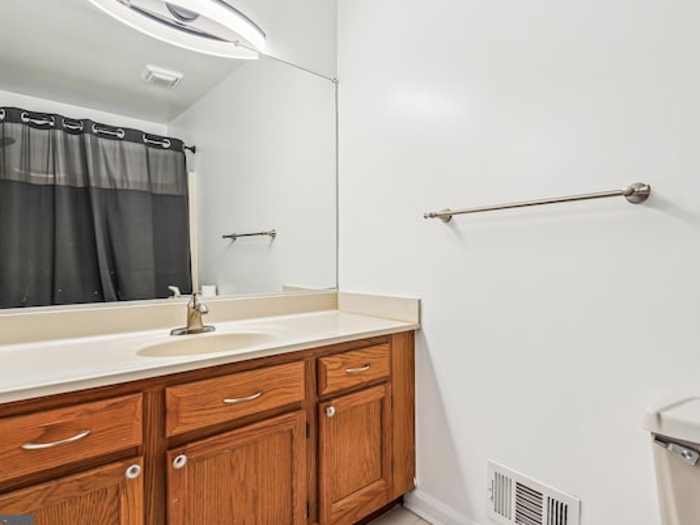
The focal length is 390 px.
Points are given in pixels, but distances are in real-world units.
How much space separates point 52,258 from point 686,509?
1.90 meters

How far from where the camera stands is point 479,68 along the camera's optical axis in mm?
1422

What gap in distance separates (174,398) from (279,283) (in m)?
0.94

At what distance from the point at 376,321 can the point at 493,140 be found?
2.83 ft

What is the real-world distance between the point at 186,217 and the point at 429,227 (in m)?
1.00

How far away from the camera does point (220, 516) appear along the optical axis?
1113 mm

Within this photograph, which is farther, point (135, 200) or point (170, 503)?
point (135, 200)

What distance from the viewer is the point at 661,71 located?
1004 millimetres

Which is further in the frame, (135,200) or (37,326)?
(135,200)

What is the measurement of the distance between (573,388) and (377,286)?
897mm

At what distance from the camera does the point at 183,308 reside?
1595 mm

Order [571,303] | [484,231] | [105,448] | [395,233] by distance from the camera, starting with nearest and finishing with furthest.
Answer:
[105,448] → [571,303] → [484,231] → [395,233]

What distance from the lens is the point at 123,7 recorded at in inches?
58.4

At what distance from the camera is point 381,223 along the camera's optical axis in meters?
1.80

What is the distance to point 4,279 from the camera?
4.26 ft

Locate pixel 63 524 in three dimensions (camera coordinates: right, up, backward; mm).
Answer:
(-636, -582, -892)

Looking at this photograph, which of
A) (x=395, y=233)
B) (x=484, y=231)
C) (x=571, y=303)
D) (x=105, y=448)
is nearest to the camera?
(x=105, y=448)

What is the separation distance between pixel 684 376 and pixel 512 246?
574 millimetres

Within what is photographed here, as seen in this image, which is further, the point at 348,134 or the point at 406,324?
the point at 348,134

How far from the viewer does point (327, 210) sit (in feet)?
6.73

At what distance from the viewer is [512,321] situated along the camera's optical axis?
1320mm

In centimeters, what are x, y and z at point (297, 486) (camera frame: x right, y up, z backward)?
(-17, -72, -127)

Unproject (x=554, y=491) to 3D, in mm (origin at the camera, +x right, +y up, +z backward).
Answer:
(638, -714, -1203)
